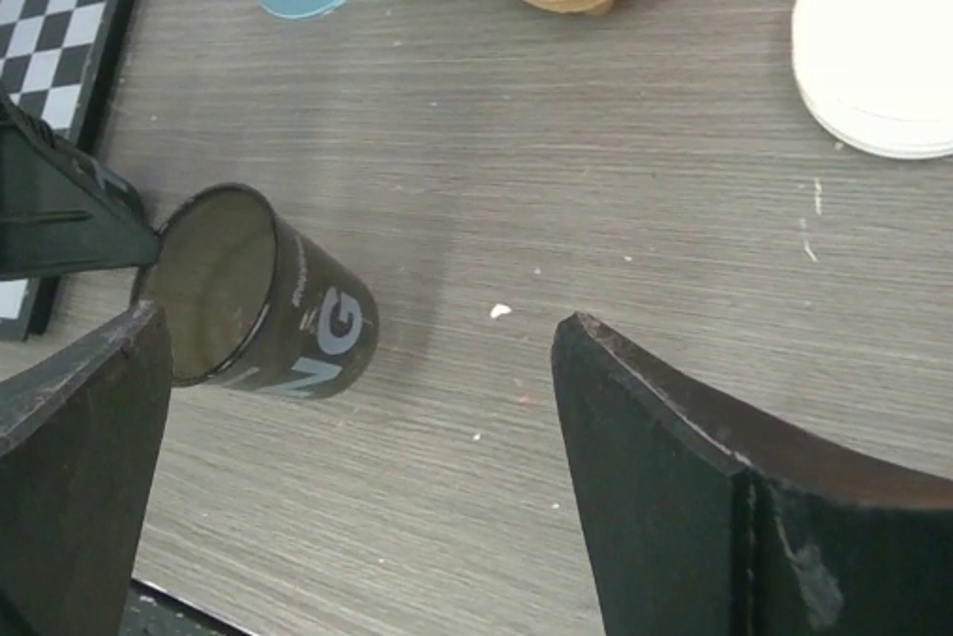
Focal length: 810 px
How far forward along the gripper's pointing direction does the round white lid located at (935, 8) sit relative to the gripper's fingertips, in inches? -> 7.4 in.
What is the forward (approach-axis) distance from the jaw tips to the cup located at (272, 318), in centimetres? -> 9.7 cm.
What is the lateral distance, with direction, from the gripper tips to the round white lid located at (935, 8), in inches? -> 8.8 in right.
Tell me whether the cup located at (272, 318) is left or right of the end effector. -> Left.
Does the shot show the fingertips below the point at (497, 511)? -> No.
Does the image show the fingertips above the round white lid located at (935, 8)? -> No.
